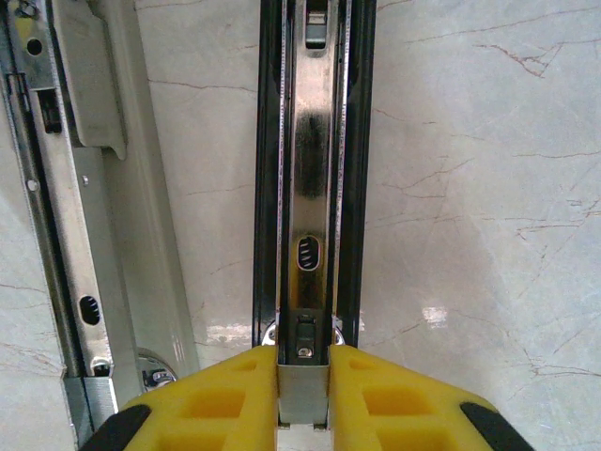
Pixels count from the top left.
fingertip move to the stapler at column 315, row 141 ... Right by 0.1in, then up by 2.0in, then forward by 0.9in.
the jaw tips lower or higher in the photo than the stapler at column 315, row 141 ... Lower.
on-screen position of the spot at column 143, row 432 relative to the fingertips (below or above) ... Below.
